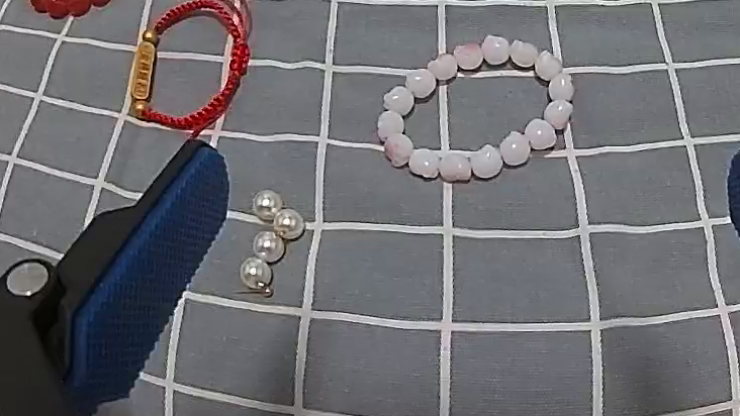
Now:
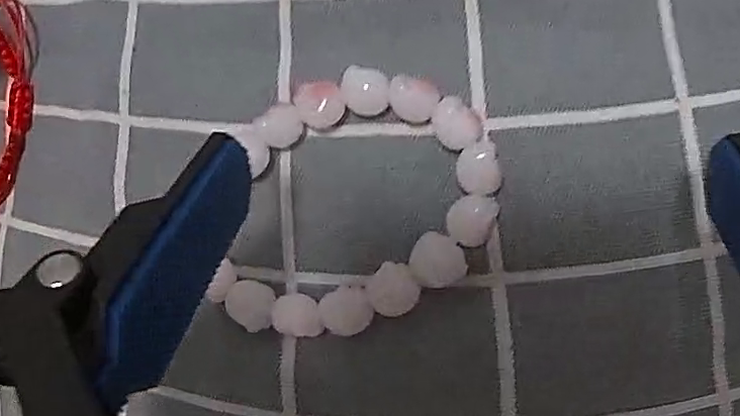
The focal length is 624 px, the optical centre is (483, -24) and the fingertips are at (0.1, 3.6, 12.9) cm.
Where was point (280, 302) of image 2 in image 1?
[444, 159]
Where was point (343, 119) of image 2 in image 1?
[480, 66]
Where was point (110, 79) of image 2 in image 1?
[318, 44]
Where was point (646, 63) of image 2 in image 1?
[649, 45]
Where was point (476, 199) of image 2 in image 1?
[560, 103]
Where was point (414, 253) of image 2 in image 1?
[527, 130]
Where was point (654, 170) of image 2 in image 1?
[656, 98]
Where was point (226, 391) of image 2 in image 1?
[403, 217]
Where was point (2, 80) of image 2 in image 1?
[221, 43]
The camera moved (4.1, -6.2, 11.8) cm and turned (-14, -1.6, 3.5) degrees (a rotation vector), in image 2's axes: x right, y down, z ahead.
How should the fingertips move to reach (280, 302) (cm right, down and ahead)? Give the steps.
In image 1: (444, 159)
Lens distortion: too large to triangulate
Depth by eye ≈ 12.4 cm
Right of the camera ≈ -4.7 cm
Down from the camera ≈ 7.5 cm
Offset = (right, down, depth) - fingertips = (-4.7, 7.5, 12.4) - (0.1, 3.6, 12.9) = (-4.8, 3.9, -0.5) cm
Between the fingers? no
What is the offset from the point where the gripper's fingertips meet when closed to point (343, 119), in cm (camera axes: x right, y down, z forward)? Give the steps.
In image 1: (480, 66)
Lens distortion: small
With the camera's turn undone = (480, 66) rotated by (14, 1.6, -3.5) degrees = (498, -88)
Disparity in y = -88 - 119 = -207 px
Pixels from centre = -88 - (-24) = -64 px
Depth = (focal length × move down - pixels from centre × move ahead) / disparity = (624 × (-6.2) - (-64) × 11.8) / (-207) = (-3868.8 - (-755.2)) / (-207) = -3113.6 / (-207) = 15.0 cm
Right of the camera ≈ -3.5 cm
Down from the camera ≈ 3.6 cm
Offset = (right, down, depth) - fingertips = (-3.5, 3.6, 15.0) - (0.1, 3.6, 12.9) = (-3.6, 0.0, 2.1) cm
Between the fingers? no
